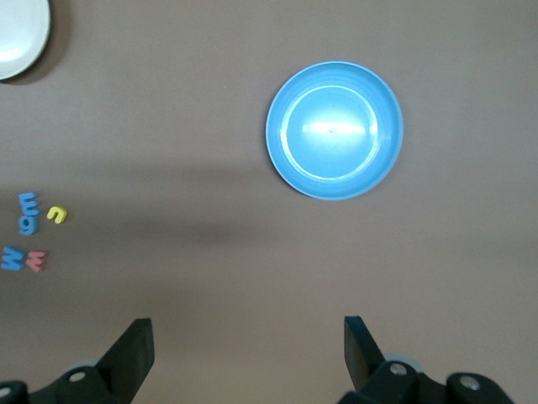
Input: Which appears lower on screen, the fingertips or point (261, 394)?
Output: Point (261, 394) is lower in the image.
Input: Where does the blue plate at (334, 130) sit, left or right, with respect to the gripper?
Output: Right, judging by the image.
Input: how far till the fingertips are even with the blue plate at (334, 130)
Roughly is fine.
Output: Roughly 339 millimeters ahead of the tips.
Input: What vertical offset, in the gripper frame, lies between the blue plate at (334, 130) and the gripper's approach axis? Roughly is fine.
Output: Looks like 131 millimeters up.
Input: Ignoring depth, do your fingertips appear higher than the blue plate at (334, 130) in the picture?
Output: No.
